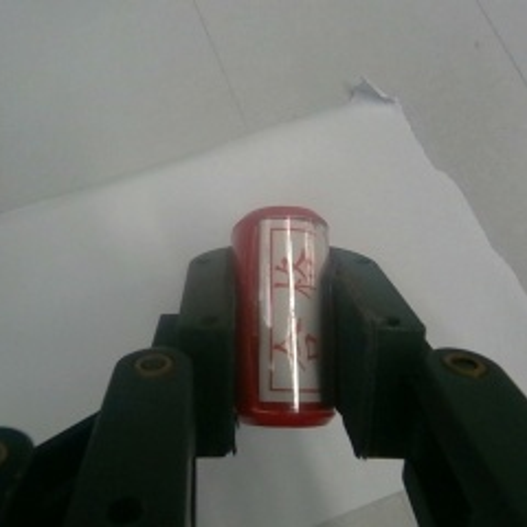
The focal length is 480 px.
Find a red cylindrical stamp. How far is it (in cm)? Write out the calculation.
Location: (279, 233)
Endpoints: (279, 207), (285, 424)
Apparent size = sqrt((285 - 279)^2 + (424 - 207)^2) = 217 px
Physical size ≈ 4.2 cm
Distance = focal length * physical size / apparent size = 480 * 4.2 / 217 = 9.3 cm
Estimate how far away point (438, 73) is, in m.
0.154
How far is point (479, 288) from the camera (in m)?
0.135
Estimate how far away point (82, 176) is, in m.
0.143
